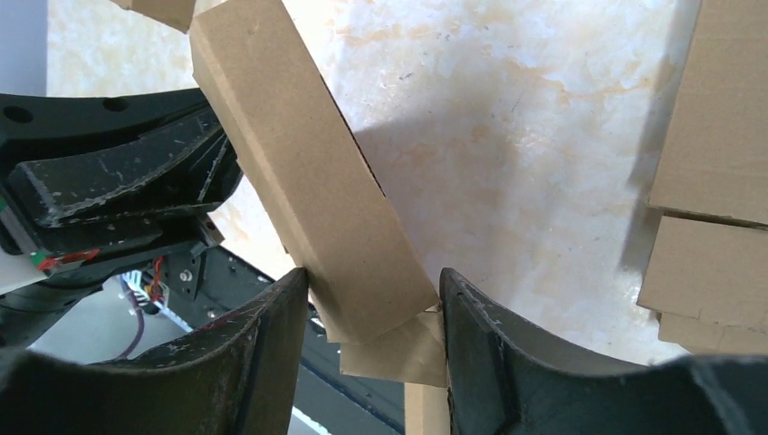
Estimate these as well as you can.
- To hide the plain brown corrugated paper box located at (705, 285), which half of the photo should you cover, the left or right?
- right
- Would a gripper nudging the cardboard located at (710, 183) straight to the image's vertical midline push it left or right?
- left
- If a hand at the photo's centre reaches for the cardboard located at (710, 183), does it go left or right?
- right
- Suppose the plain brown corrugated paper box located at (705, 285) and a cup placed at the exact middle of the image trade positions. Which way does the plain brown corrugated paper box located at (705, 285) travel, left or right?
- left
